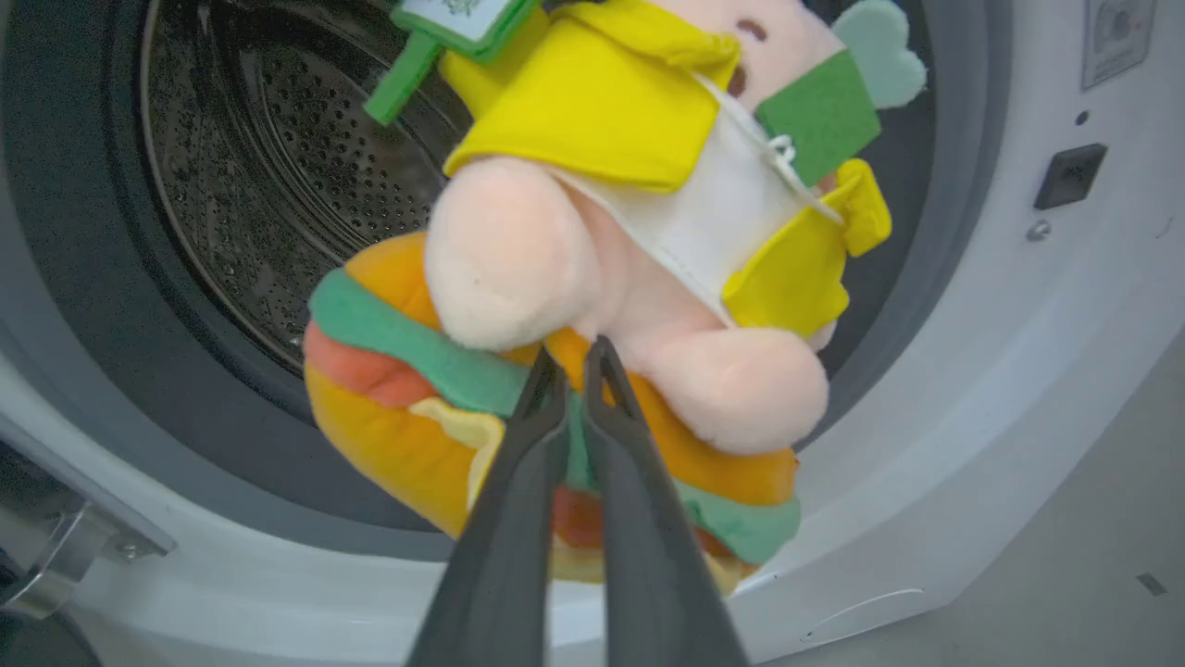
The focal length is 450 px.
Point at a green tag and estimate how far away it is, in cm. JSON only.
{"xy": [820, 112], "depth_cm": 9.3}
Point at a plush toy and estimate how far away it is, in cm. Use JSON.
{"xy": [660, 207], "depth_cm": 9.4}
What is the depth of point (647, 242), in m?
0.096
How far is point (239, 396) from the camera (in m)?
0.214
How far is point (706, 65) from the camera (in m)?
0.089
